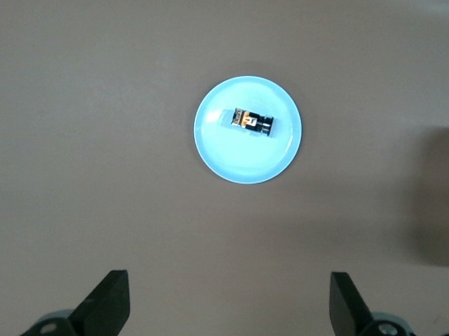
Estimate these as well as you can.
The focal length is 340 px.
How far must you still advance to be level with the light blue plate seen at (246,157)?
~44.6 cm
